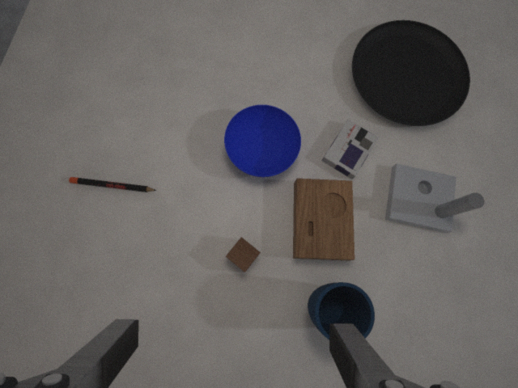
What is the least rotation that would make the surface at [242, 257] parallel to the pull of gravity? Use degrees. 90 degrees.
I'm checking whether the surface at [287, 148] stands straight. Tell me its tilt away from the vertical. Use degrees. 48 degrees.
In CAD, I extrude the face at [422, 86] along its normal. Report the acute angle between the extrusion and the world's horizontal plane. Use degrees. 90 degrees.
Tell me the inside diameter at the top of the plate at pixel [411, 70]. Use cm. 16.8 centimeters.
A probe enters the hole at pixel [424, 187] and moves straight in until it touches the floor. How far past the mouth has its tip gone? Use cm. 1.1 centimeters.
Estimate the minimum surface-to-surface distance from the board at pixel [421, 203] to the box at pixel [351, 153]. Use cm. 3.8 centimeters.
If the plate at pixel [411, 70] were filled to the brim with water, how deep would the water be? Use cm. 1.2 centimeters.
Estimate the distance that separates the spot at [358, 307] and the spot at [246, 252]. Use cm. 14.1 centimeters.
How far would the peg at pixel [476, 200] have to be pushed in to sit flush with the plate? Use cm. 6.8 centimeters.
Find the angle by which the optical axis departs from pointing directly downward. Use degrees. 14 degrees.
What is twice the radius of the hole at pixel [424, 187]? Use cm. 1.9 centimeters.
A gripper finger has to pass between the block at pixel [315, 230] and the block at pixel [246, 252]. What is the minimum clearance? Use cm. 4.3 centimeters.
